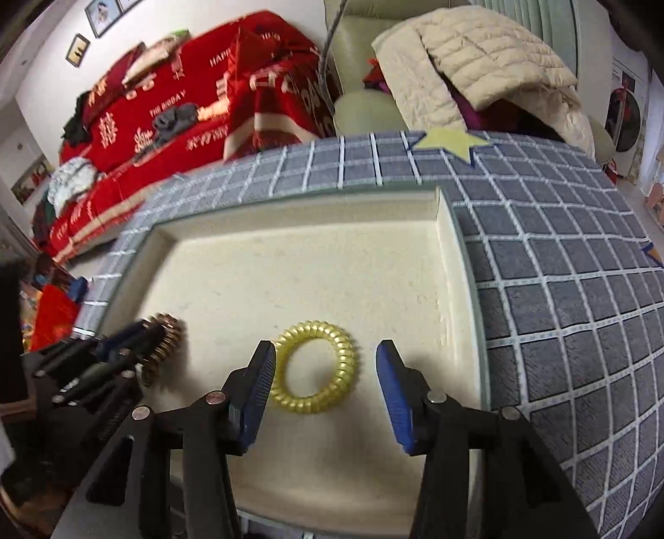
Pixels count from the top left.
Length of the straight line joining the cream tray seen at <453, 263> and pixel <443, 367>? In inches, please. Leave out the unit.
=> 2.5
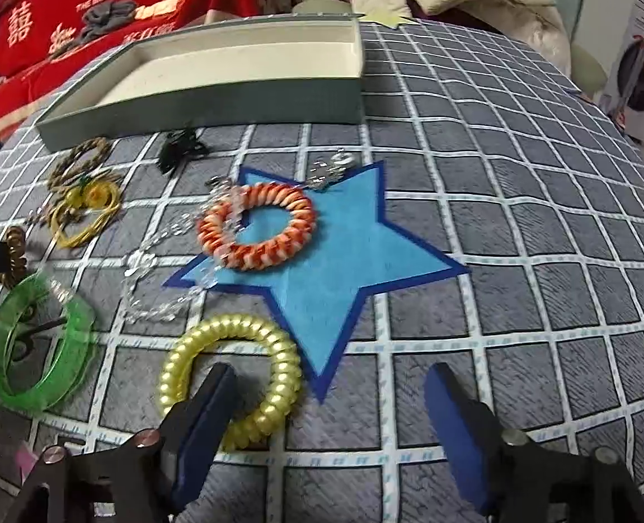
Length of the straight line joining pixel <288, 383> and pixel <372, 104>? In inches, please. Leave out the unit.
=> 8.6
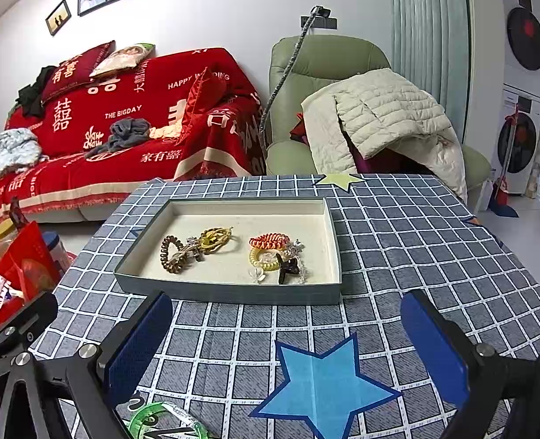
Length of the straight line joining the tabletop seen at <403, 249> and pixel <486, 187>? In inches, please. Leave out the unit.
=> 63.7
